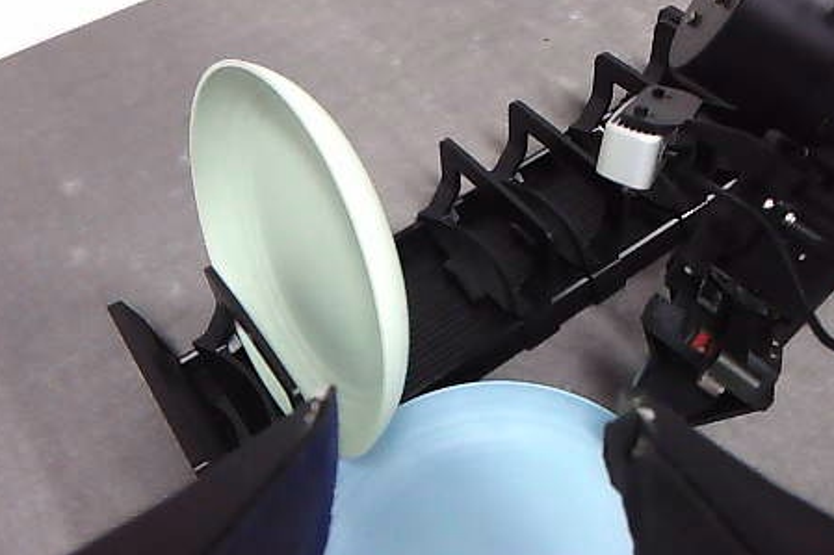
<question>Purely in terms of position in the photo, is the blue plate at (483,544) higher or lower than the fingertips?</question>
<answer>The blue plate at (483,544) is lower in the photo.</answer>
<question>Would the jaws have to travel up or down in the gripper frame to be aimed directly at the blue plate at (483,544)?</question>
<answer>In the gripper frame, the vertical direction toward the blue plate at (483,544) is down.</answer>
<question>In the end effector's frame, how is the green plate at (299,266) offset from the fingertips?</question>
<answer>It's 10 centimeters left, 10 centimeters down and 32 centimeters forward in the gripper's frame.</answer>
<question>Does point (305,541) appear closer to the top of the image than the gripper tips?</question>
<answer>No.</answer>
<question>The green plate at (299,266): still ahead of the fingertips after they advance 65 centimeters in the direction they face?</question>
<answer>No.</answer>
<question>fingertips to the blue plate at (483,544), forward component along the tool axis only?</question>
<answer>Looks like 24 centimeters.</answer>
